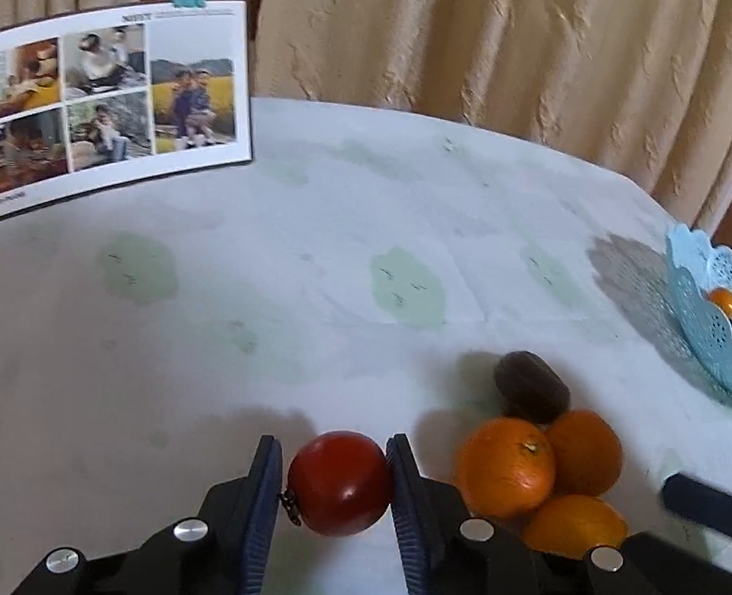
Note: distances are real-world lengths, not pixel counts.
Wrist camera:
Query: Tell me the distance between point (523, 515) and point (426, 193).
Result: Estimated: 26.5 cm.
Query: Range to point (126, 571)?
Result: I'd estimate 6.1 cm.
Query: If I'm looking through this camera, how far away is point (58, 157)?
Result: Approximately 24.3 cm.
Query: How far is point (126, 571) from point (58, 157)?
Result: I get 29.5 cm.
